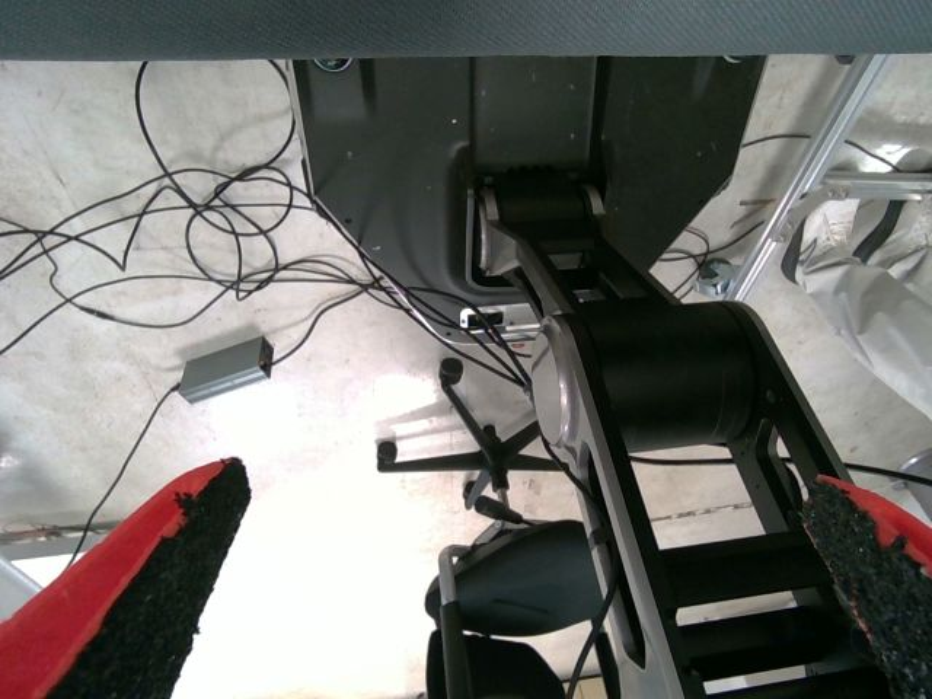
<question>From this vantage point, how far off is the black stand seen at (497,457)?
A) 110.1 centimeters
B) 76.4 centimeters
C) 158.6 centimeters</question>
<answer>C) 158.6 centimeters</answer>
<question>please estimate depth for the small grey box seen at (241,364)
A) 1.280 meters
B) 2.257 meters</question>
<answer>A) 1.280 meters</answer>
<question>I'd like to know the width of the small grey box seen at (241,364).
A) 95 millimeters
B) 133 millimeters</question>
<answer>A) 95 millimeters</answer>
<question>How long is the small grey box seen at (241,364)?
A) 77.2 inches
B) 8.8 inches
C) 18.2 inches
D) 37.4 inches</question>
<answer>B) 8.8 inches</answer>
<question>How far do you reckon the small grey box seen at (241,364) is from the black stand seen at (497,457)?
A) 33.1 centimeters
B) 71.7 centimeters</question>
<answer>B) 71.7 centimeters</answer>
